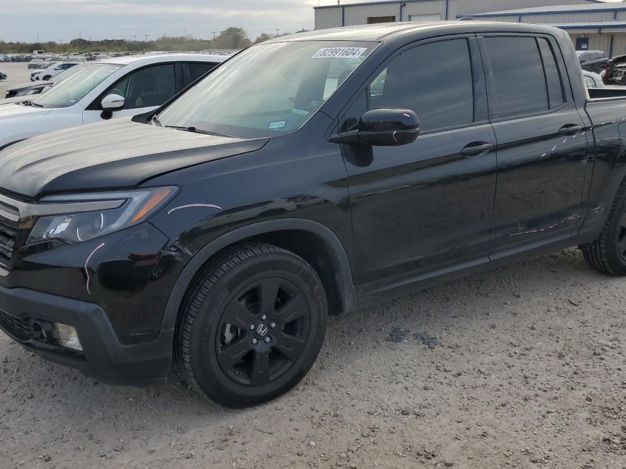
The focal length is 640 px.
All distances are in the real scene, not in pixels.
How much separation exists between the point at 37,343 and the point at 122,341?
0.46 metres

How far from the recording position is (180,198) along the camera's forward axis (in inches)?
113

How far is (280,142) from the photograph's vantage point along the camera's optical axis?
3208mm

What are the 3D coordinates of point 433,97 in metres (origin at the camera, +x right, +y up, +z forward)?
(0.71, 0.80, 3.72)

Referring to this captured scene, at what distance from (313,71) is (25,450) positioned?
2.46 meters

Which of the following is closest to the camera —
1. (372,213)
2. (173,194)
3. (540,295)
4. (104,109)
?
(173,194)

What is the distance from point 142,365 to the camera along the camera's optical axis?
290 centimetres

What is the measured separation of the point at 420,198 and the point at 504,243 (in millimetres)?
823

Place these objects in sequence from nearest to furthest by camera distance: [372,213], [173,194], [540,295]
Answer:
[173,194]
[372,213]
[540,295]

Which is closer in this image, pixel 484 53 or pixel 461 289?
pixel 484 53

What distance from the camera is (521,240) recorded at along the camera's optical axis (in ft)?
13.6

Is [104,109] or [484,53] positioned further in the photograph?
[104,109]

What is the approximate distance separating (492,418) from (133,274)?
1870 mm

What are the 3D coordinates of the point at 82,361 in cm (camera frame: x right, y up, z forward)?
(-102, -56, 287)

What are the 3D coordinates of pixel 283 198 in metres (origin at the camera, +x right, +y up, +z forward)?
(-0.14, 0.18, 3.10)

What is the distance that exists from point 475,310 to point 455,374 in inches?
38.3

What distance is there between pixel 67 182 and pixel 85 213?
20 centimetres

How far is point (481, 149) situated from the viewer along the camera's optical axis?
12.4ft

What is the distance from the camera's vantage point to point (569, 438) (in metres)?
3.00

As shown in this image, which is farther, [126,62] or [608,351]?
[126,62]

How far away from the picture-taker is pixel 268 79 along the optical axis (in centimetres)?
389

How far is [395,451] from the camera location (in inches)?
116

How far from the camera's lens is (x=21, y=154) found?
353 centimetres
